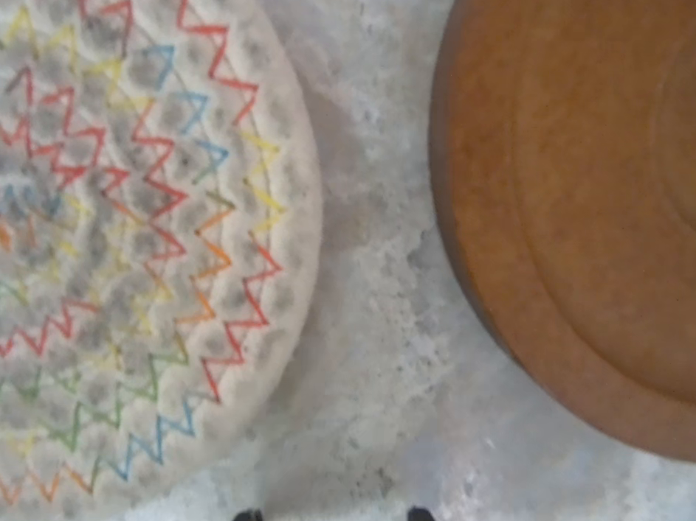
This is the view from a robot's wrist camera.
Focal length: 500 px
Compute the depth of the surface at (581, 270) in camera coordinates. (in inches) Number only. 3.4
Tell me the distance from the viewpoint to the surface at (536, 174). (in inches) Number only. 3.2
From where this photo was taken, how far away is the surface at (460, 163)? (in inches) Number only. 3.1
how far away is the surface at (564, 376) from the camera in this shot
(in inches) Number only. 3.4
